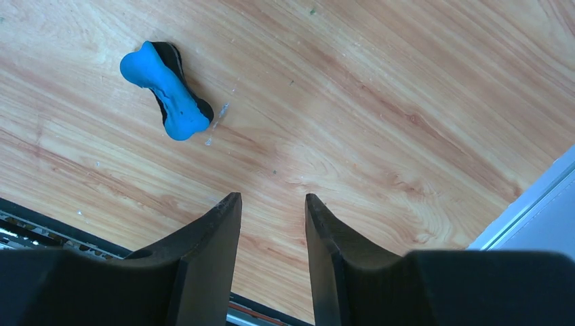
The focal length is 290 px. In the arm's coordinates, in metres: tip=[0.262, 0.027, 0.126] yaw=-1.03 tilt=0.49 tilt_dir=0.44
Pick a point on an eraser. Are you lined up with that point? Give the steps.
Eraser: at (166, 88)
Where the gripper would land: (271, 134)
Gap right in the picture ~ -0.077 m
Gap up in the picture ~ 0.044 m
Picture right, in the arm's axes = (cos(yaw), sin(yaw)) = (cos(-1.03), sin(-1.03)) = (0.515, -0.857)
Picture up, in the arm's axes = (-sin(yaw), cos(yaw)) = (0.857, 0.515)
Move = gap right * picture right + gap up * picture up = -0.077 * (0.515, -0.857) + 0.044 * (0.857, 0.515) = (-0.002, 0.089) m
Goal = tip + move = (0.262, 0.027) + (-0.002, 0.089) = (0.260, 0.116) m
Length of the move = sqrt((-0.002)**2 + 0.089**2) = 0.089 m
Lined up (within 0.02 m)? 0.089 >= 0.02, so no
